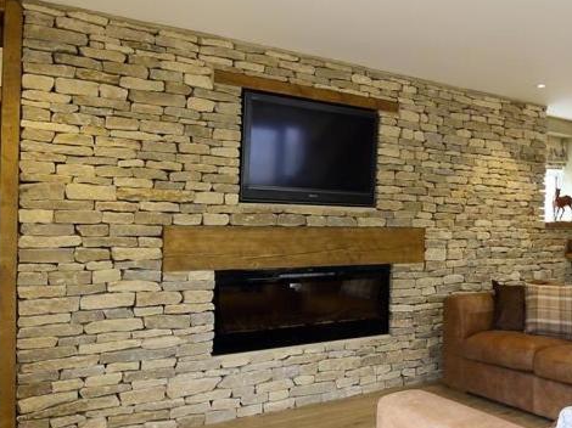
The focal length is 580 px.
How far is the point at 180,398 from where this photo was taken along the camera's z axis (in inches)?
150

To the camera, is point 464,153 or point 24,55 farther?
point 464,153

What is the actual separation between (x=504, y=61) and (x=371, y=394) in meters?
2.71

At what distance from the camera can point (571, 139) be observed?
20.8 ft

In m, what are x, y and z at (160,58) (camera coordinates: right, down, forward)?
(-0.76, -0.96, 3.77)

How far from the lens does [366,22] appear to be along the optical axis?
11.4 feet

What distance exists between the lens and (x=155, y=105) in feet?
12.3

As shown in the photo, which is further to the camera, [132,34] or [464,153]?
[464,153]

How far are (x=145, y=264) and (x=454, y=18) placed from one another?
236 cm

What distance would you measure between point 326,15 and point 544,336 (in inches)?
112

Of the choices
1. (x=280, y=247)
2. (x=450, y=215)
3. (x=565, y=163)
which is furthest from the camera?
(x=565, y=163)

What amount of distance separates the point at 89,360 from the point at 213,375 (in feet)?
2.53

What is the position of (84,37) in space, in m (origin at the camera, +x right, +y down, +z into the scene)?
(-1.14, -1.02, 3.58)

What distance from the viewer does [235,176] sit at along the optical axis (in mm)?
3995

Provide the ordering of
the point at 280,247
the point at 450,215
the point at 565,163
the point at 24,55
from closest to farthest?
the point at 24,55
the point at 280,247
the point at 450,215
the point at 565,163

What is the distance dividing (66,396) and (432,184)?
3080mm

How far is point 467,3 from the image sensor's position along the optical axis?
304cm

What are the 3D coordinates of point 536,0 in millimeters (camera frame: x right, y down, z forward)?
(1321, -1130, 2936)

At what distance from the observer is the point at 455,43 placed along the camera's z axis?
3.74m

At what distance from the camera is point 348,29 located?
362 centimetres

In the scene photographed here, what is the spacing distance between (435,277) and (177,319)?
218 cm

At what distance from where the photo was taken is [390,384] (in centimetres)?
460
